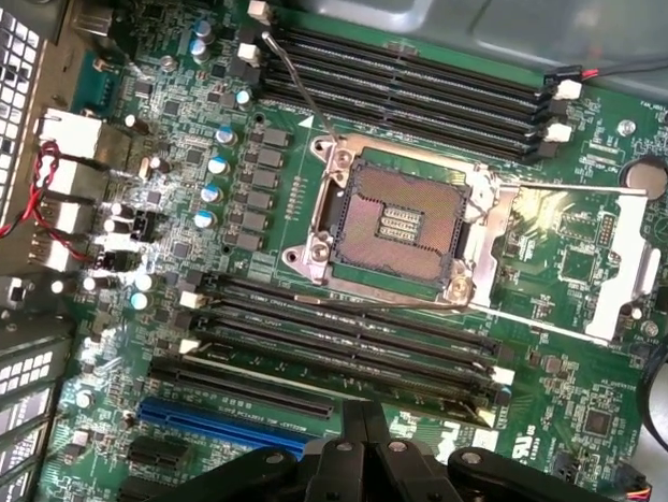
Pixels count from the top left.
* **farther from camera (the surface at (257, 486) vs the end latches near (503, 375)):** the end latches near (503, 375)
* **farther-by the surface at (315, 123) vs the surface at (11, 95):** 49 millimetres
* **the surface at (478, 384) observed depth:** 199 millimetres
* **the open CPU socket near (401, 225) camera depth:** 209 millimetres
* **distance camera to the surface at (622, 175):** 209 millimetres
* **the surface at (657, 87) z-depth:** 200 millimetres
